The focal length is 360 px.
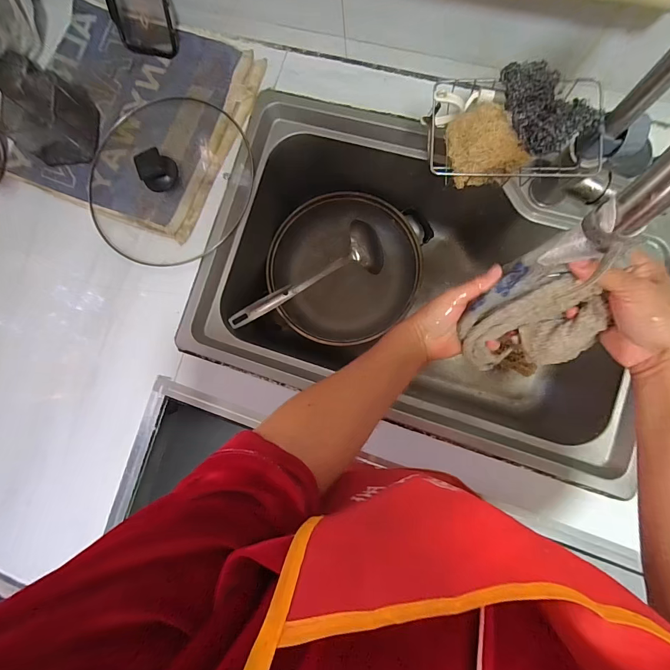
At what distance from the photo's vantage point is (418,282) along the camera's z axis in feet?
2.260

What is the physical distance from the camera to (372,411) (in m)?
0.371

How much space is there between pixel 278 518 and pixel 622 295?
0.323 metres

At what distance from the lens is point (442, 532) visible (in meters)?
0.193

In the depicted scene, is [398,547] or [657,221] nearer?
[398,547]

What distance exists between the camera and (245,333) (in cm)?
68.9

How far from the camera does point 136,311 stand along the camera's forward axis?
0.621m

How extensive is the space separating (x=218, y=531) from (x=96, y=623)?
0.248 ft

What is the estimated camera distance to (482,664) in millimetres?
168

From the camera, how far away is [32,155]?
0.613 m

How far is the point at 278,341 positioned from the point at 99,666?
0.611m

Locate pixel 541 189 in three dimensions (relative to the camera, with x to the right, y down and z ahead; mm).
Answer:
(298, -210, 527)

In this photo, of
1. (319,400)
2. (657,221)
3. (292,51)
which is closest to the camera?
(319,400)

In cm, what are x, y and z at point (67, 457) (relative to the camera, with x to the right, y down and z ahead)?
(-46.0, 21.0, 60.8)

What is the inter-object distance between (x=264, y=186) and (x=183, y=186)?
144 millimetres

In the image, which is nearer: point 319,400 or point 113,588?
point 113,588

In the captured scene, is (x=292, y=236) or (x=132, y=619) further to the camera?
(x=292, y=236)

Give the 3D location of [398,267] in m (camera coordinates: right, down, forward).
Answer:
(0.129, -0.139, 0.744)

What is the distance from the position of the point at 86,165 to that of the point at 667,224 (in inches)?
36.07

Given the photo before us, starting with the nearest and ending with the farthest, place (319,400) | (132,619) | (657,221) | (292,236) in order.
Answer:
(132,619) → (319,400) → (657,221) → (292,236)

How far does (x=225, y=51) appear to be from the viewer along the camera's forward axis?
594 mm

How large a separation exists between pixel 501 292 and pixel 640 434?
16.7 centimetres

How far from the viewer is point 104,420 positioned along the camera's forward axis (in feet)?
2.034
